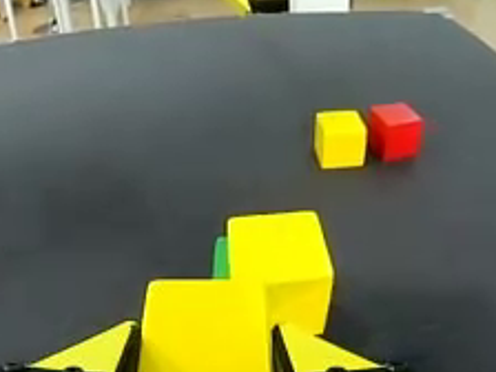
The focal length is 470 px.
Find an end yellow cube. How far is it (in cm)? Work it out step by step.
Location: (337, 129)
Edge pixels: (341, 111), (341, 167)
Size in pixels = 167 - 111 = 56 px
Actual size ~ 3.9 cm
Depth = focal length * actual size / size in pixels = 470 * 3.9 / 56 = 32.7 cm
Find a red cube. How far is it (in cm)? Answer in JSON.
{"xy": [397, 129], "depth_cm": 31.7}
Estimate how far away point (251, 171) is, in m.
0.327
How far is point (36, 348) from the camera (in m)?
0.209
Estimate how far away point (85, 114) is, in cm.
41.8
